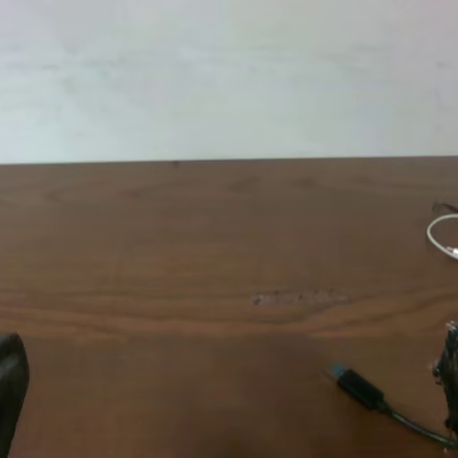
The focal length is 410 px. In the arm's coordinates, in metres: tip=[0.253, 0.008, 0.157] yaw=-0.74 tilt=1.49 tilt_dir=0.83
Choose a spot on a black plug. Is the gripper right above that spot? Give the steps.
Black plug: at (356, 386)
Spot straight below the gripper: below the image
Offset right in the image ~ 0.081 m
Offset up in the image ~ 0.124 m
Image right, in the arm's axes = (cos(yaw), sin(yaw)) = (cos(-0.74), sin(-0.74)) = (0.738, -0.674)
Image up, in the arm's axes = (-sin(yaw), cos(yaw)) = (0.674, 0.738)
Move = offset right * image right + offset up * image up = 0.081 * (0.738, -0.674) + 0.124 * (0.674, 0.738) = (0.143, 0.037) m
New position = tip + move = (0.253, 0.008) + (0.143, 0.037) = (0.396, 0.045) m
Length of the move = sqrt(0.143**2 + 0.037**2) = 0.148 m
Lined up (within 0.02 m)? 0.148 >= 0.02, so no
